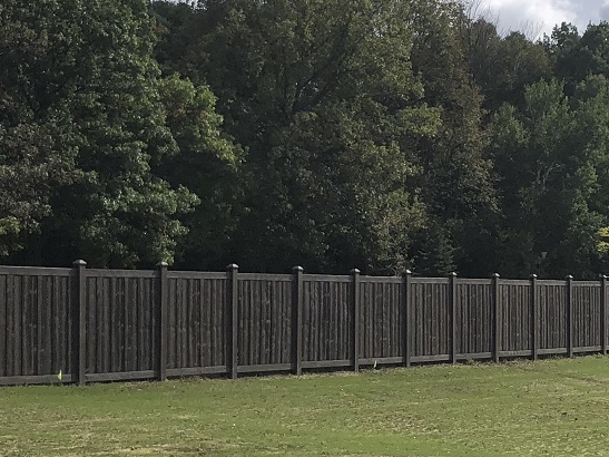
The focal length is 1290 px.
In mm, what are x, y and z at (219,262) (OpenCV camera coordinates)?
(-3186, 1273, 48875)

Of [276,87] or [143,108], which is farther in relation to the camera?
[276,87]

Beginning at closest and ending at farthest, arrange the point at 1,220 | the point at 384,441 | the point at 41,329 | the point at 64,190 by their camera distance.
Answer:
the point at 384,441 < the point at 41,329 < the point at 1,220 < the point at 64,190

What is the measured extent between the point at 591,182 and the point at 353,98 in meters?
17.2

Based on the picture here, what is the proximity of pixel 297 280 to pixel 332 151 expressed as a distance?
2481 cm

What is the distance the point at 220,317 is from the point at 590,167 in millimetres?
42310

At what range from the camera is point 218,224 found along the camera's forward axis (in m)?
46.0

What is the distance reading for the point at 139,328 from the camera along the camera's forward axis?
797 inches

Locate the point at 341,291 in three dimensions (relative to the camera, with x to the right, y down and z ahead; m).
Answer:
(0.70, 1.18, 24.24)

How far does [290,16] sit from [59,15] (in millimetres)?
13977

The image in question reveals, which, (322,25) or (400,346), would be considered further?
(322,25)

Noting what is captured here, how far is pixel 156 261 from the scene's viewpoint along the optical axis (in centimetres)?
3821

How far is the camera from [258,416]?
51.5 feet

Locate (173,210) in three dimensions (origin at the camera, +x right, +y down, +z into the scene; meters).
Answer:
(-3.84, -0.55, 37.93)

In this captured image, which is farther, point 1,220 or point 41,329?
point 1,220

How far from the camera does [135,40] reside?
127ft

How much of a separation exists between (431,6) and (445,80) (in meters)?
6.23

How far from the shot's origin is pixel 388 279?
1019 inches

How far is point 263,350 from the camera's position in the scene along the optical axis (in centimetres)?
2236

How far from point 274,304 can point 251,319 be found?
0.67m

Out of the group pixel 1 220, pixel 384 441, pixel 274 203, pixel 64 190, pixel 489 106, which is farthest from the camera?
pixel 489 106

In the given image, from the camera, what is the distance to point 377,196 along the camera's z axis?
47197mm

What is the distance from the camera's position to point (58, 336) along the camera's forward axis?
19163 mm
